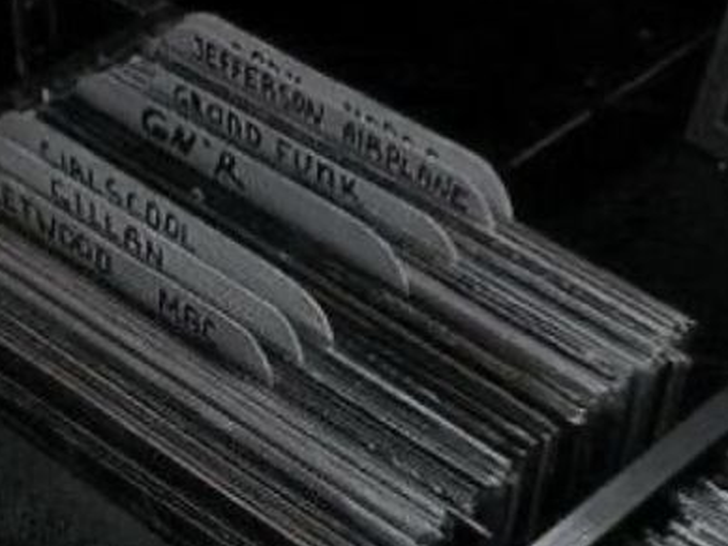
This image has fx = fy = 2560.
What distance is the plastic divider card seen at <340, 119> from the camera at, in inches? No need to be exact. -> Roughly 47 inches.
